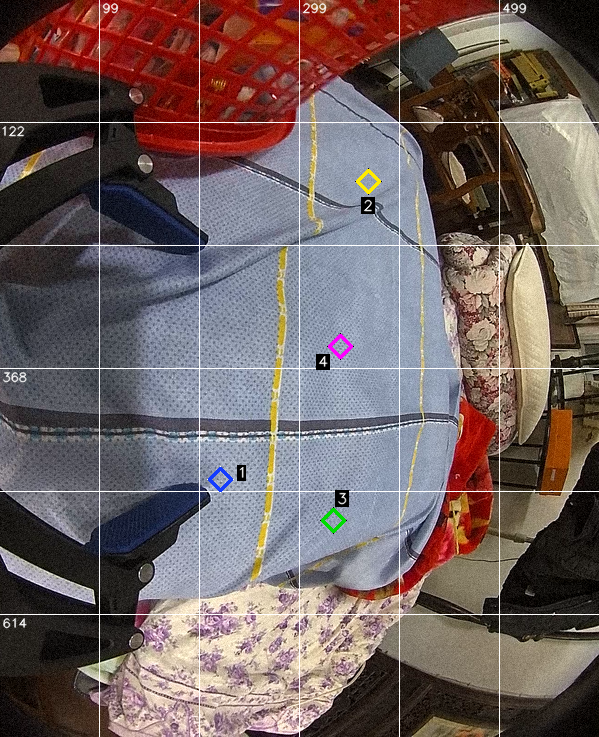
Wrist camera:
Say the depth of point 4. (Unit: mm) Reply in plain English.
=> In camera coordinates, point 4 has a depth of 162 millimeters.
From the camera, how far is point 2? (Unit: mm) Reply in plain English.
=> In this image, the depth of point 2 is roughly 195 millimeters.
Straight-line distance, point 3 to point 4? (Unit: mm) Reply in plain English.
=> The actual distance between point 3 and point 4 is close to 108 millimeters.
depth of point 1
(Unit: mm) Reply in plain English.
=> The range from the camera to point 1 is 116 millimeters.
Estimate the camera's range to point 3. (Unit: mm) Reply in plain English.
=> Point 3 has a depth from the camera of 157 millimeters.
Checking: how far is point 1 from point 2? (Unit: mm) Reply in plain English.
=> The estimated distance from point 2 to point 1 is 244 millimeters.
